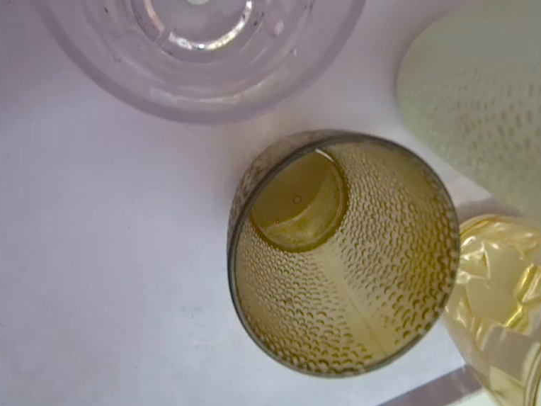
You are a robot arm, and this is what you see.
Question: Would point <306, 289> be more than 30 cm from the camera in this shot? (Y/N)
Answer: N

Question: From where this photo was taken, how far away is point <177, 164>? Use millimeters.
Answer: 206 mm

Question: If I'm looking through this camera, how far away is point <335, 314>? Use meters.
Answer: 0.178 m

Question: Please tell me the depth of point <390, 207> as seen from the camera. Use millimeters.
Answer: 191 mm

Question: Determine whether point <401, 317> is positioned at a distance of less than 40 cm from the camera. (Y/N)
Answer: Y

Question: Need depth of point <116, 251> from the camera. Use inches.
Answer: 8.3 in

